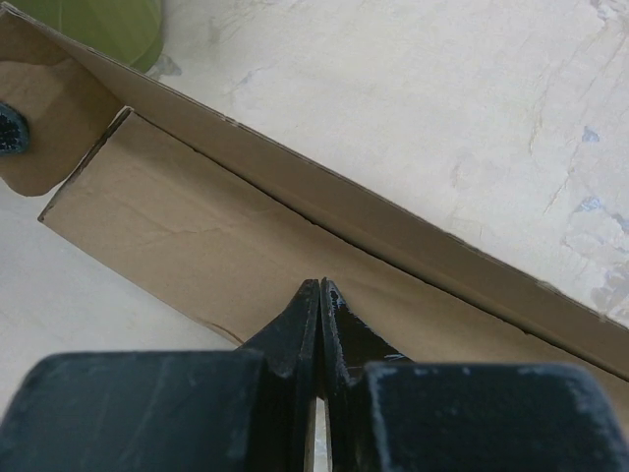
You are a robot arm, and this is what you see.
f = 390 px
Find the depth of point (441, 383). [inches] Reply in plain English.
The camera is separated from point (441, 383) by 1.3 in.
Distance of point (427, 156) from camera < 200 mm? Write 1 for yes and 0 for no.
0
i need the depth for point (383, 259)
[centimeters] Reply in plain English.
Point (383, 259) is at a depth of 15.3 cm.
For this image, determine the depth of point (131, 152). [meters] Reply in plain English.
Along the camera's viewing axis, point (131, 152) is 0.159 m out.
